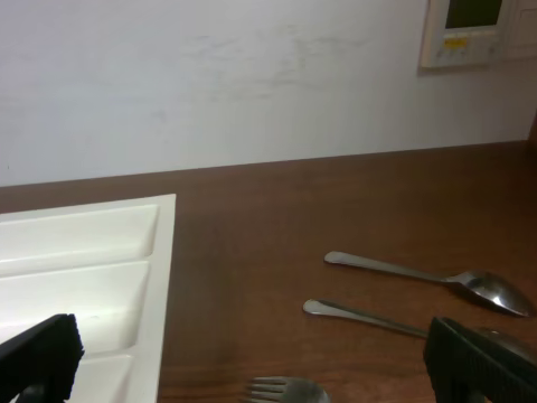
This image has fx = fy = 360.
does the spoon near (487, 286) fall within 48 cm of gripper tips
Options: Yes | No
Answer: Yes
